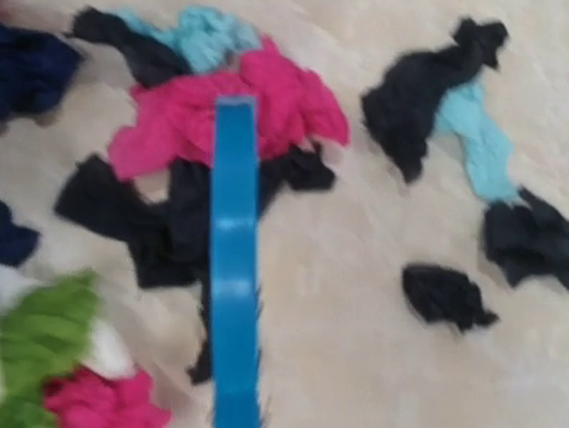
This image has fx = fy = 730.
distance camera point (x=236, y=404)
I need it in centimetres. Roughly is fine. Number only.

12

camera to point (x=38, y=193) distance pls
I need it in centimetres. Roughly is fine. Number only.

31

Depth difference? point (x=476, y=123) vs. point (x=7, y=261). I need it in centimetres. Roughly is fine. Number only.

9

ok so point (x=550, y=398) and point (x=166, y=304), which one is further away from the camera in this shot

point (x=550, y=398)

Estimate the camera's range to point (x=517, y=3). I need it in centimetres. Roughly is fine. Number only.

45

